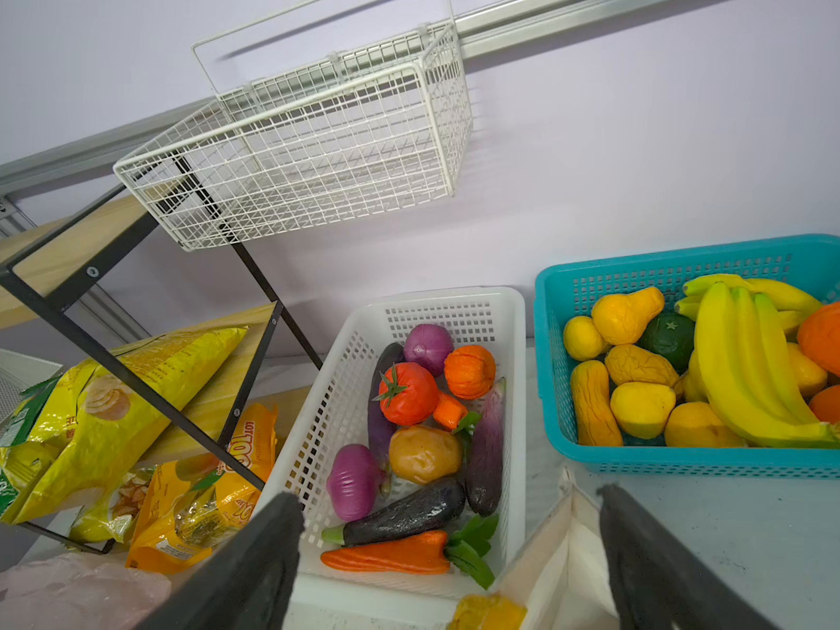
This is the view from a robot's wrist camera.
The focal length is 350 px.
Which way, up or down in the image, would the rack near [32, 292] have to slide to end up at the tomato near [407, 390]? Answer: down
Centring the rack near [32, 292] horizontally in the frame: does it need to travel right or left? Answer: right
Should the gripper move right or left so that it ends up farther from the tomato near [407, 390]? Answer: right
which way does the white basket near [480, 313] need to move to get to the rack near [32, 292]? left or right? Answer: left
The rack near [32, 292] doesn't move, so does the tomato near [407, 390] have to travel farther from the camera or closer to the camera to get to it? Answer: closer
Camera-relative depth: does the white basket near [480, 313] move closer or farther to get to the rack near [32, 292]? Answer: closer
